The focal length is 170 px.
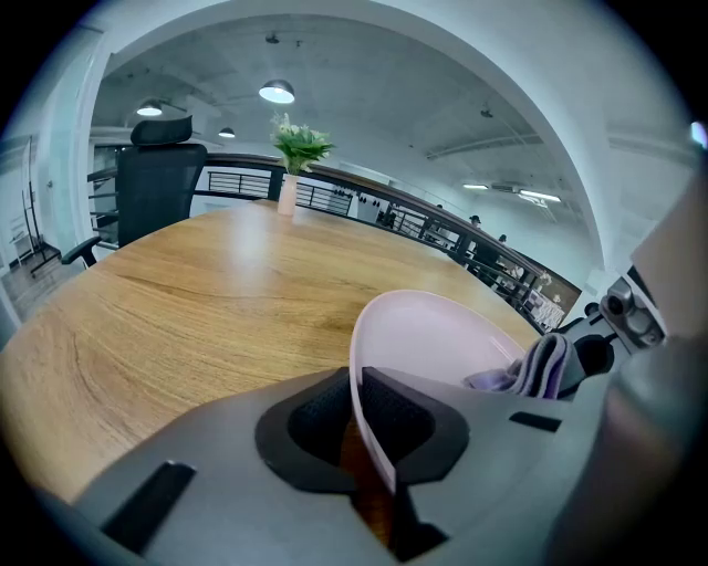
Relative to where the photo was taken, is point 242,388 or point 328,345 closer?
point 242,388

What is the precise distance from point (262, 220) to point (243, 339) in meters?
0.386

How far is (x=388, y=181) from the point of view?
16.601 ft

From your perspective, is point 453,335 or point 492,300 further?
point 492,300

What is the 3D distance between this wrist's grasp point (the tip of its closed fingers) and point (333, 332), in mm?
53

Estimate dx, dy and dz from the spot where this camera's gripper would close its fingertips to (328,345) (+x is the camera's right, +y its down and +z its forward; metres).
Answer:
(-0.030, 0.000, 0.031)

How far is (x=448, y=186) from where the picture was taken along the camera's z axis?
4.877 meters

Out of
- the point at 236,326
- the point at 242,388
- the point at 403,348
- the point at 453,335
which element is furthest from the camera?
the point at 453,335

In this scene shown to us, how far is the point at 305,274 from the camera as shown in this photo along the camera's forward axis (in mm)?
231

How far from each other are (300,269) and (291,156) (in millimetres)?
401

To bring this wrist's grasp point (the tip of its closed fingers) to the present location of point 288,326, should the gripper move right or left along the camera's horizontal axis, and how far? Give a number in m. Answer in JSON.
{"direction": "left", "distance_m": 0.067}

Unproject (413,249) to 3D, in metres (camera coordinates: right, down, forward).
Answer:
(0.247, -0.145, 0.653)

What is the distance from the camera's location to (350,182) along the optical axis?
31.90 inches

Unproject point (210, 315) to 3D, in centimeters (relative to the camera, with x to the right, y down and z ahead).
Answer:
(-12.8, 2.8, 12.2)

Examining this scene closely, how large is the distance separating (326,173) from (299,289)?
0.825m

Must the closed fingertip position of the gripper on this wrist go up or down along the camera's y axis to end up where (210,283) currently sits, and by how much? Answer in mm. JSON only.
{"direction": "up", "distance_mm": 55}

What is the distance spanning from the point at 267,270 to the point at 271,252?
0.201 ft

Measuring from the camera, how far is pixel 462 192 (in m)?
4.942

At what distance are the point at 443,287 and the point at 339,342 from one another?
31.0cm

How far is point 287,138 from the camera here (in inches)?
14.31

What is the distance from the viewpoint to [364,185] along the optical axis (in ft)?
2.685

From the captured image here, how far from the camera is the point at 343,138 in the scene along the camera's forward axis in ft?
13.149

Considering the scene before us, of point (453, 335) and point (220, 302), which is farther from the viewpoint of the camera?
point (453, 335)

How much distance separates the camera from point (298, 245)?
0.312m

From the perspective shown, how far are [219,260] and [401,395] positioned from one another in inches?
10.10

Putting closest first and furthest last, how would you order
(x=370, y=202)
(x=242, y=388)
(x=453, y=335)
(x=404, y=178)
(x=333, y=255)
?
1. (x=242, y=388)
2. (x=453, y=335)
3. (x=333, y=255)
4. (x=404, y=178)
5. (x=370, y=202)

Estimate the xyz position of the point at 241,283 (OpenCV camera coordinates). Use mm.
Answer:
(-128, -1, 171)
